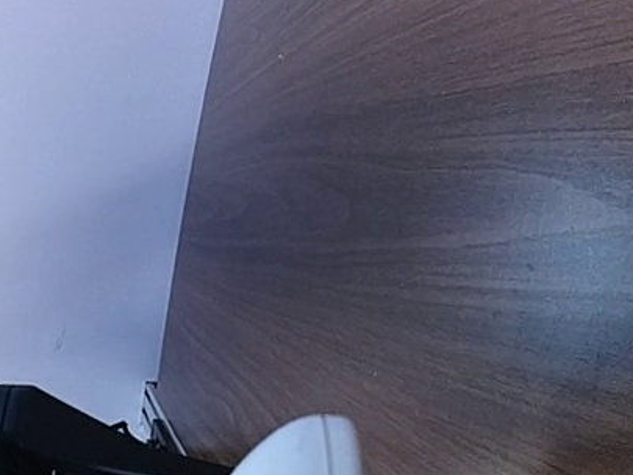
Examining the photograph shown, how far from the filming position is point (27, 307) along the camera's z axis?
2.175 ft

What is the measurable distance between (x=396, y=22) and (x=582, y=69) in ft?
0.478

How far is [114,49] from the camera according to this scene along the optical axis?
0.696m

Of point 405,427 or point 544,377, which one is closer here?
point 544,377

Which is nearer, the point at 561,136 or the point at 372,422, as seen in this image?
the point at 561,136

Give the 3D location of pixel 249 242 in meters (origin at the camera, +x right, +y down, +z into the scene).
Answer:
(-0.058, 0.005, 0.458)

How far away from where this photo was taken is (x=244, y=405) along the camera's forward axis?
40.8cm

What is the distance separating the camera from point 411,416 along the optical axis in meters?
0.233

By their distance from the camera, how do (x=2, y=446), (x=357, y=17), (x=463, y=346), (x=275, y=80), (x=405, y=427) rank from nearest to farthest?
(x=2, y=446) → (x=463, y=346) → (x=405, y=427) → (x=357, y=17) → (x=275, y=80)

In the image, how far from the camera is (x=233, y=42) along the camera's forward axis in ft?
2.030

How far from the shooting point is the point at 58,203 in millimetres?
673

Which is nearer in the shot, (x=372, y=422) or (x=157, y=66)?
(x=372, y=422)

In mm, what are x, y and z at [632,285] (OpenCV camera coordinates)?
(101, 14, 149)

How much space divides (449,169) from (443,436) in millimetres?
119

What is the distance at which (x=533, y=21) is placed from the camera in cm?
20.0

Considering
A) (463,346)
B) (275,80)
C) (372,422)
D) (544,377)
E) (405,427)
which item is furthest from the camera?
(275,80)

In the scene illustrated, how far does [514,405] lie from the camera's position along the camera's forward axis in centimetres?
18.2

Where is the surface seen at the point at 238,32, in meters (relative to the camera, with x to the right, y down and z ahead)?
(-0.091, -0.251, 0.610)

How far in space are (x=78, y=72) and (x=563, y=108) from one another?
2.223 ft

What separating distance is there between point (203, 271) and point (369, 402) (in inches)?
13.63

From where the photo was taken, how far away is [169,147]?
73.6cm

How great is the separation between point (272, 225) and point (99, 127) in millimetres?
413

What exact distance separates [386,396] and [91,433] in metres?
0.153
